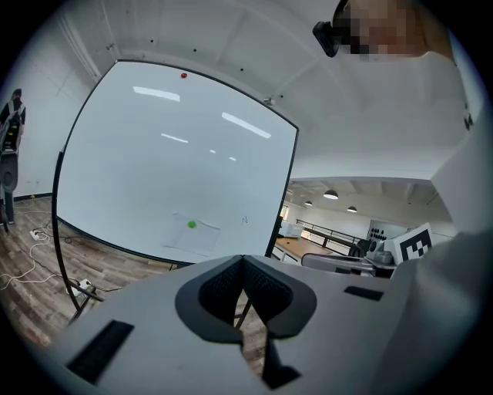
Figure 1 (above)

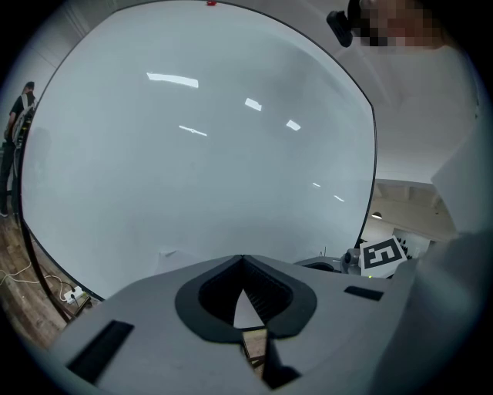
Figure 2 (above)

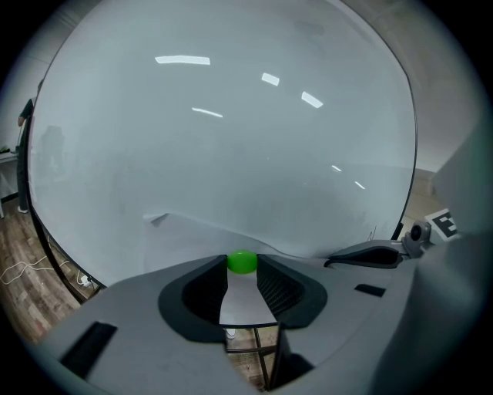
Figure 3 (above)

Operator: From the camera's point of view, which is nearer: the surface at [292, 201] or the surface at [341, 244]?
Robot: The surface at [292, 201].
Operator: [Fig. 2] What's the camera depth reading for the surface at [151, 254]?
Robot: 5.3 in.
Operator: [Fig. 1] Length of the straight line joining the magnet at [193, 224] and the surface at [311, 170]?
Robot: 125.3 in.
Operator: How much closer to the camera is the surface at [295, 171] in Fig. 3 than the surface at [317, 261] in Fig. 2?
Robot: 3.5 in.
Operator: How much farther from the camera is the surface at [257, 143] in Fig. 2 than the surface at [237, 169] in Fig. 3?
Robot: 2.7 in.
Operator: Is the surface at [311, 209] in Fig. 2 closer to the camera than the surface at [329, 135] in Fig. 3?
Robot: No.
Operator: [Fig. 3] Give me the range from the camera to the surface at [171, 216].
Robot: 3.7 in.
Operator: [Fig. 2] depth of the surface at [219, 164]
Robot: 5.8 in.
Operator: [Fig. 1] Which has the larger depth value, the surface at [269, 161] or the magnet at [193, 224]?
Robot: The surface at [269, 161].
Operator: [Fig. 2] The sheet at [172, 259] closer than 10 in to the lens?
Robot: Yes.
